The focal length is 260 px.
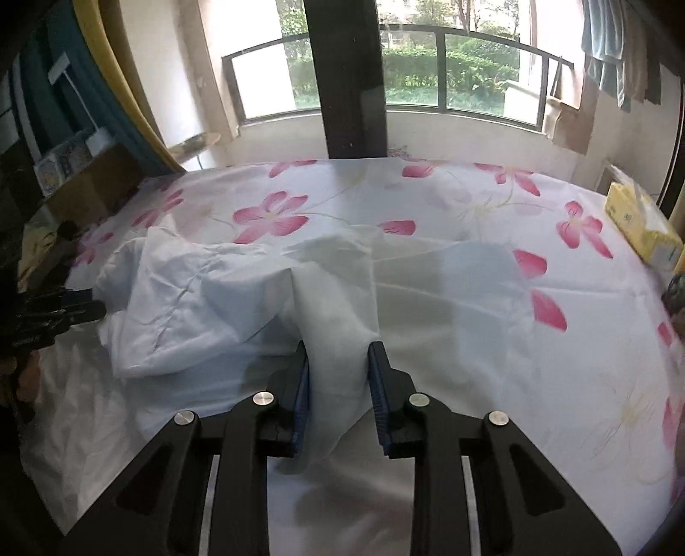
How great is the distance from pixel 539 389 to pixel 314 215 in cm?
23.6

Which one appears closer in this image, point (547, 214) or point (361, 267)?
point (361, 267)

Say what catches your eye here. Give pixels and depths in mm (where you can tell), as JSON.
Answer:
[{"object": "yellow tissue box", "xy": [642, 227]}, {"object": "shirt", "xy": [338, 317], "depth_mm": 115}, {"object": "wooden shelf", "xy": [90, 180]}, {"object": "dark pillar", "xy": [347, 77], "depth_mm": 299}]

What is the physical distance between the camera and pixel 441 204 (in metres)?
0.238

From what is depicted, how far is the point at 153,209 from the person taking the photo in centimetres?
33.8

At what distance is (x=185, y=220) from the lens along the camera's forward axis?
0.962 feet

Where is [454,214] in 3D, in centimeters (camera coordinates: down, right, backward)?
(-6.6, 10.6, -22.5)

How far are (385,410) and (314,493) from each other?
6.8 cm

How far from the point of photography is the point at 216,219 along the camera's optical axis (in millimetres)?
281

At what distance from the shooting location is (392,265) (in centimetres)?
19.2

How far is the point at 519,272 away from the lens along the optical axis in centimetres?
16.9

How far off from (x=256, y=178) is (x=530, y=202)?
354mm

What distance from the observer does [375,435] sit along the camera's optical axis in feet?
0.376

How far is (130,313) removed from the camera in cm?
13.3

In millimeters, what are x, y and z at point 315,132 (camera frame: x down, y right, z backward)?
(-1039, -178, -1582)

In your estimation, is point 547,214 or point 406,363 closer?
point 406,363

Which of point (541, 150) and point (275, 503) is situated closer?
point (275, 503)
